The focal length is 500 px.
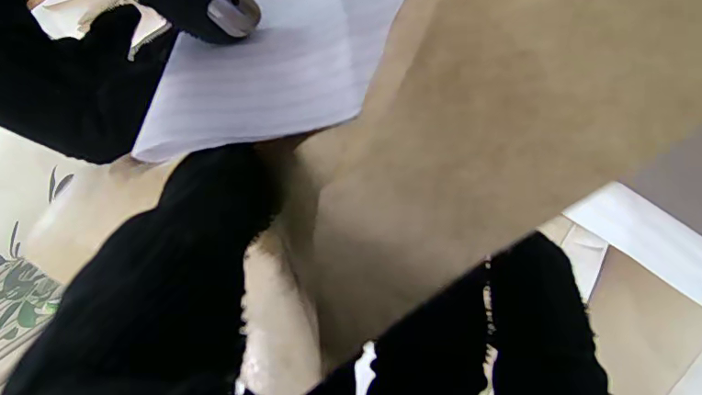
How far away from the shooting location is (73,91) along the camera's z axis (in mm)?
146

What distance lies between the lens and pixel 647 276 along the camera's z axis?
1.469ft

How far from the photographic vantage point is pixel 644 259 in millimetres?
459

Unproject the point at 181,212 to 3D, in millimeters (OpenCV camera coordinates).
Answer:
(-28, 3, 81)

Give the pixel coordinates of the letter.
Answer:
(279, 73)

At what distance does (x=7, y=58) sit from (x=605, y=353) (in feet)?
1.452

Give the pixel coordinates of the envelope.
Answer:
[544, 83]

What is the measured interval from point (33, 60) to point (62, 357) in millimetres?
116

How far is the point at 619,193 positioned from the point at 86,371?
1.689 ft

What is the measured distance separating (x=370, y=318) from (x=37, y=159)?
2.754 feet

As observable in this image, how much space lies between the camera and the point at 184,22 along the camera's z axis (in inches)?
5.14

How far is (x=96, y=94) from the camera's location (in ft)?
0.483

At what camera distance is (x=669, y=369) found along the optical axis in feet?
1.343

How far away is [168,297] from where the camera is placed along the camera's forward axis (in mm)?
70

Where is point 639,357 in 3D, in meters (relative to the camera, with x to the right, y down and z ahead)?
(0.217, 0.122, 0.416)

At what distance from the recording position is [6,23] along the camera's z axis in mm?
134
